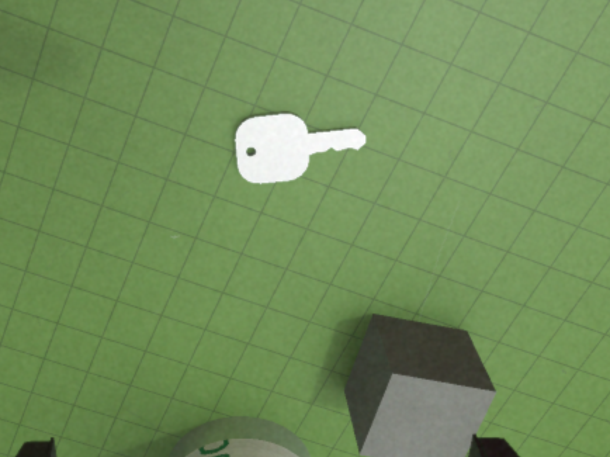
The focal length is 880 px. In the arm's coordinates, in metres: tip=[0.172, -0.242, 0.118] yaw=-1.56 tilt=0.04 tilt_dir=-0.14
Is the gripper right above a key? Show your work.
Key: pixel (284, 145)
Spot straight below the gripper: (226, 108)
Gap right in the image ≈ 0.021 m
Gap up in the image ≈ -0.014 m
Image right, in the arm's axes = (cos(yaw), sin(yaw)) = (cos(-1.56), sin(-1.56)) = (0.011, -1.000)
Image up, in the arm's axes = (-sin(yaw), cos(yaw)) = (1.000, 0.011)
Move = gap right × image right + gap up × image up = 0.021 × (0.011, -1.000) + (-0.014) × (1.000, 0.011) = (-0.014, -0.021) m
Goal = tip + move = (0.172, -0.242) + (-0.014, -0.021) = (0.158, -0.263) m
Distance to move = √((-0.014)² + (-0.021)²) = 0.025 m
Lined up (within 0.02 m)? 0.025 ≥ 0.02, so no
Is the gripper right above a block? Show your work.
Block: pixel (416, 393)
Spot straight below the gripper: (226, 108)
Gap right in the image ≈ 0.071 m
Gap up in the image ≈ -0.101 m
Image right, in the arm's axes = (cos(yaw), sin(yaw)) = (cos(-1.56), sin(-1.56)) = (0.011, -1.000)
Image up, in the arm's axes = (-sin(yaw), cos(yaw)) = (1.000, 0.011)
Move = gap right × image right + gap up × image up = 0.071 × (0.011, -1.000) + (-0.101) × (1.000, 0.011) = (-0.100, -0.072) m
Goal = tip + move = (0.172, -0.242) + (-0.100, -0.072) = (0.072, -0.314) m
Distance to move = √((-0.100)² + (-0.072)²) = 0.123 m
Lined up (within 0.02 m)? 0.123 ≥ 0.02, so no
